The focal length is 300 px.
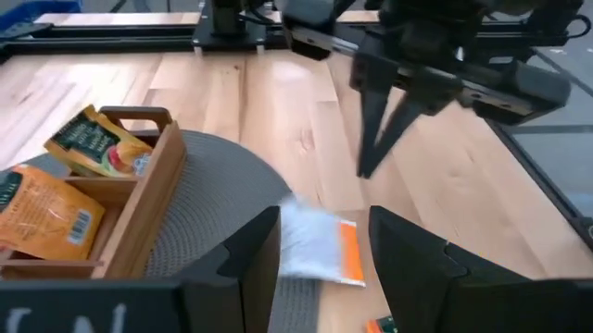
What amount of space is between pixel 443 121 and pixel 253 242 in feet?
1.301

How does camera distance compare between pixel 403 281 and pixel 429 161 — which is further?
pixel 429 161

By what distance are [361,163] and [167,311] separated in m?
0.176

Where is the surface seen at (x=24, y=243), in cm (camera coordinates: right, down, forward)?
(-19.1, 5.2, 20.7)

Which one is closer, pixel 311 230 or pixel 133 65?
pixel 311 230

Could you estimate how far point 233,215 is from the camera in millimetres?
289

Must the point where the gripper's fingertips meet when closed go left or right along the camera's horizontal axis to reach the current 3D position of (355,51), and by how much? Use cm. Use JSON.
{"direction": "right", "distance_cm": 2.6}

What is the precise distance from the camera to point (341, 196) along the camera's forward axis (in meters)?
0.311

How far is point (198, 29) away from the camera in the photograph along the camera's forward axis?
526 mm

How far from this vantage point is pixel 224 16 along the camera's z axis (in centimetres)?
49.0

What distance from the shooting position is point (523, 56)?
582mm

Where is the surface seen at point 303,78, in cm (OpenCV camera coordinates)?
(0.7, -14.3, 47.0)

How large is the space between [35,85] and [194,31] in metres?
0.258

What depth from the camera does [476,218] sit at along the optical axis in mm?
296

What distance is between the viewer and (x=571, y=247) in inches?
10.91

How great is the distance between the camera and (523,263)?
265mm

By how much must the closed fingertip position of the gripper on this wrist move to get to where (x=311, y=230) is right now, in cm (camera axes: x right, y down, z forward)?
(0.1, 3.7, 16.1)

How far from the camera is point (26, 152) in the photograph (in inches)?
13.50

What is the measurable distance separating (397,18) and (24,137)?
43.4cm

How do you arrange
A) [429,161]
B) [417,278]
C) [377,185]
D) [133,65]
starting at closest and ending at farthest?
[417,278] < [377,185] < [429,161] < [133,65]

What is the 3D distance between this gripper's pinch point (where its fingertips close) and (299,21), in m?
0.145

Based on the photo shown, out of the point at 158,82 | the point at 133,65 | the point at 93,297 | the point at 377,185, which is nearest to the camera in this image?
the point at 93,297

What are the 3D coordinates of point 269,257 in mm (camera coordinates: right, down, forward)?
(-8, 25, 84)

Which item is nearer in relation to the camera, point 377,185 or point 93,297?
point 93,297

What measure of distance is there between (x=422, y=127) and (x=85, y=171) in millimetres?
378

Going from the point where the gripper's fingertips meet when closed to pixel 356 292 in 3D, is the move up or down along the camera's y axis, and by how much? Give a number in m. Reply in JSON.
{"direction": "down", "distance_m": 0.082}

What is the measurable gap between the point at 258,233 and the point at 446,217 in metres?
0.267
